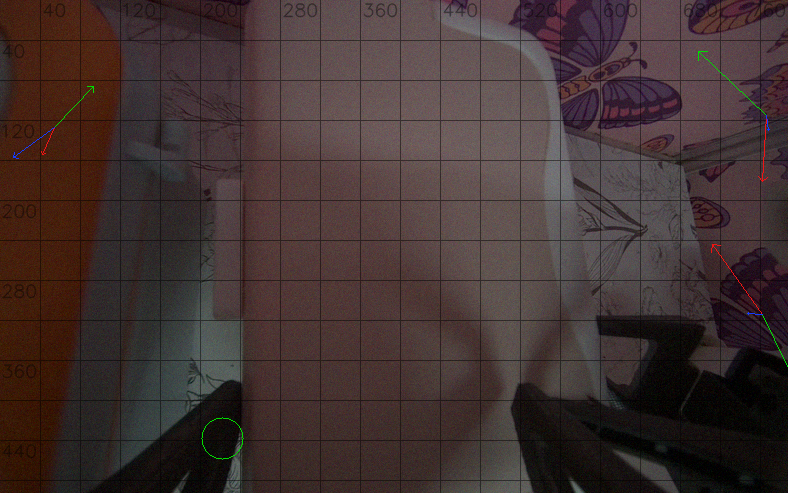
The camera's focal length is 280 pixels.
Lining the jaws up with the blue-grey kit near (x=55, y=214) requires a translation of 8.0 cm to the left and 6.3 cm up.
